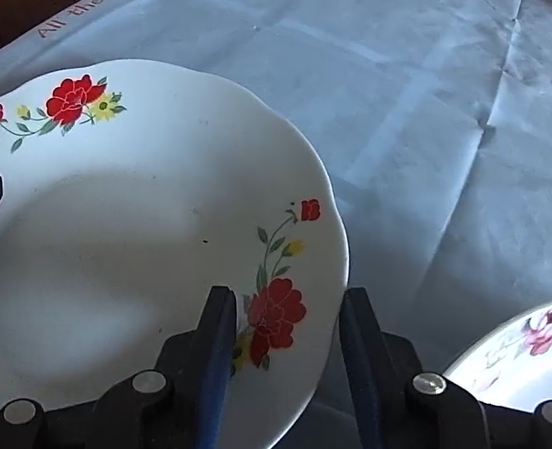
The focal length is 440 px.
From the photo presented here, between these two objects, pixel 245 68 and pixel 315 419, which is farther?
pixel 245 68

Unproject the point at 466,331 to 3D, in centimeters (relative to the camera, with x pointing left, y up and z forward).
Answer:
(-6.9, -4.0, 14.5)

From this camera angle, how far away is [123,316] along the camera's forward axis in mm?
144

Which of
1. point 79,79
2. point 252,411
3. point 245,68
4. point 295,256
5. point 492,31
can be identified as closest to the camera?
point 252,411

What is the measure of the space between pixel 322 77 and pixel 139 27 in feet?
0.41

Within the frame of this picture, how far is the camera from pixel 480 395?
0.362 feet

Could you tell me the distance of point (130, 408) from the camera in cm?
7.0

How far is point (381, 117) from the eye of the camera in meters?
0.21

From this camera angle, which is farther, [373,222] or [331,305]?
[373,222]

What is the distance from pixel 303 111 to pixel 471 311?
12.2cm

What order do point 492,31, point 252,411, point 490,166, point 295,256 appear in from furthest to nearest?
point 492,31 → point 490,166 → point 295,256 → point 252,411

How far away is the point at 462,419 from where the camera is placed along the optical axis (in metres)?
0.07

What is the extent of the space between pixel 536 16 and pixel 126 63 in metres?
0.35

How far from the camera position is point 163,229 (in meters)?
0.16

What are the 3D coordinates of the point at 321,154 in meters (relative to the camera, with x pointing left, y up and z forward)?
(-0.020, 0.031, 0.192)

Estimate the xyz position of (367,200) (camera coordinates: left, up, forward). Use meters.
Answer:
(-0.038, 0.010, 0.178)

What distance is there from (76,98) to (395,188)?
0.477 ft

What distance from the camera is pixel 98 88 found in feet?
0.56

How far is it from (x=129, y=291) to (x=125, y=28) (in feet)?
0.60

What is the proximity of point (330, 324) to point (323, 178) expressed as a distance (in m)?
0.05

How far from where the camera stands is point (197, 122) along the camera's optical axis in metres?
0.17

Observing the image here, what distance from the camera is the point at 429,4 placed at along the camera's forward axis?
11.48 inches

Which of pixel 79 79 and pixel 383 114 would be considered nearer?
pixel 79 79
